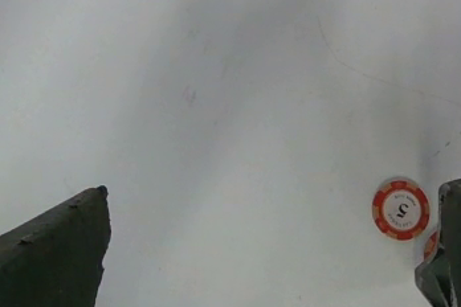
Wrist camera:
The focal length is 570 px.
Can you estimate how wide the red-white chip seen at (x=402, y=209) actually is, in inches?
1.6
